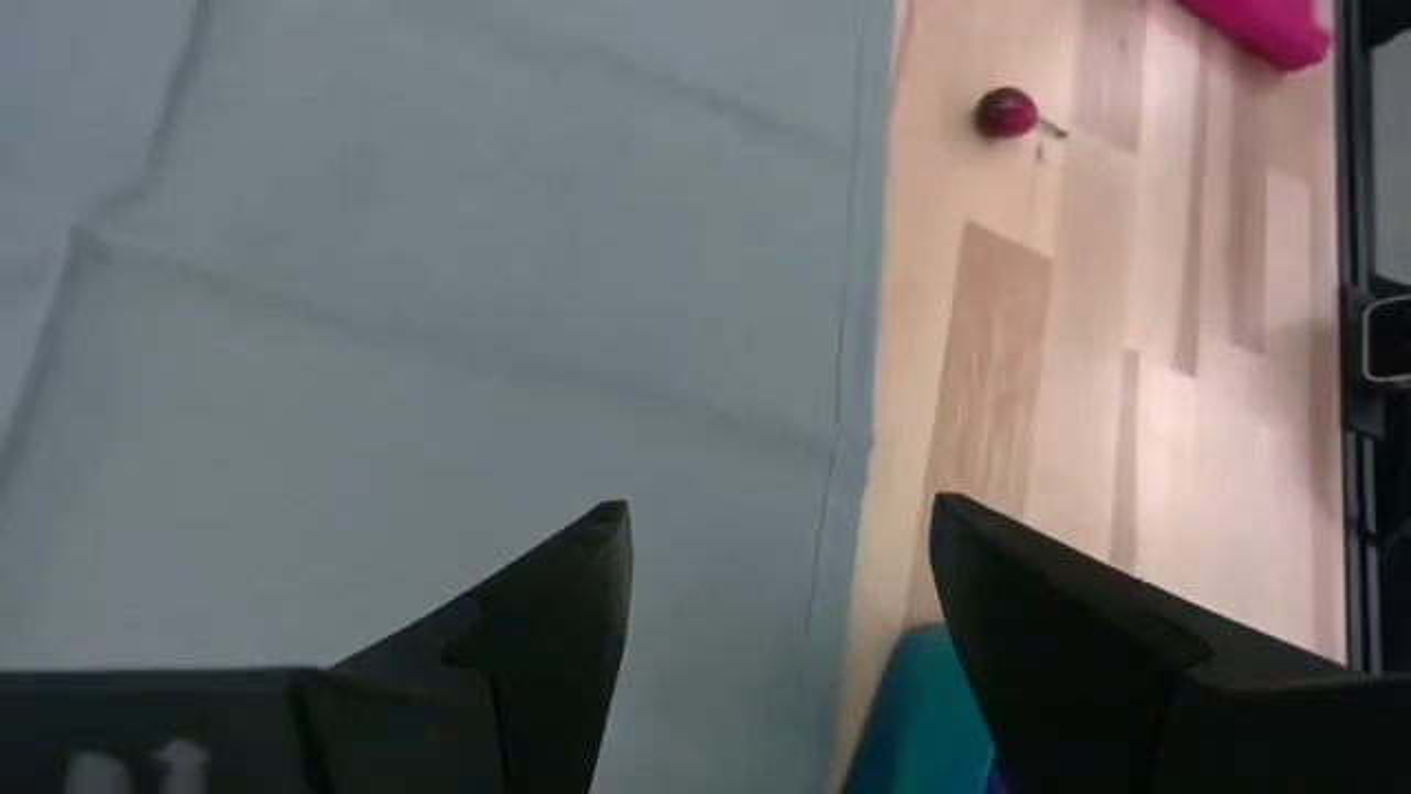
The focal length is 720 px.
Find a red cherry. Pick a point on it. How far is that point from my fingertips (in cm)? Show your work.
Where the fingertips would meet: at (779, 529), depth ≈ 11.0 cm
Red cherry: at (1006, 111), depth ≈ 29.6 cm
Ahead = object depth − fingertip depth = 29.6 − 11.0 = 18.6 cm
Right of the fingertips ≈ 11.2 cm
Down from the fingertips ≈ -14.1 cm
Straight-line distance = √(ahead² + right² + down²) = √(18.6² + 11.2² + (-14.1)²) = 25.9 cm
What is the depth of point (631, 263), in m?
0.238
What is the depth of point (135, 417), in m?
0.182
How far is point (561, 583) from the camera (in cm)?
7.6
